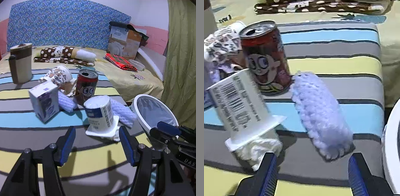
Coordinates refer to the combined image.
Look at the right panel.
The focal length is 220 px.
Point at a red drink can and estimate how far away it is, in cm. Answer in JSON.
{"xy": [266, 58], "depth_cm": 25.0}
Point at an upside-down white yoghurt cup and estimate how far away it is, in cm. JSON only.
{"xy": [241, 104], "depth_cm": 18.8}
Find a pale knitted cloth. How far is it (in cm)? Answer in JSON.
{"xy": [322, 115], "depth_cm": 19.6}
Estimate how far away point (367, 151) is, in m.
0.195
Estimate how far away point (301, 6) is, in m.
0.746
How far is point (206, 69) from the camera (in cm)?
26.3
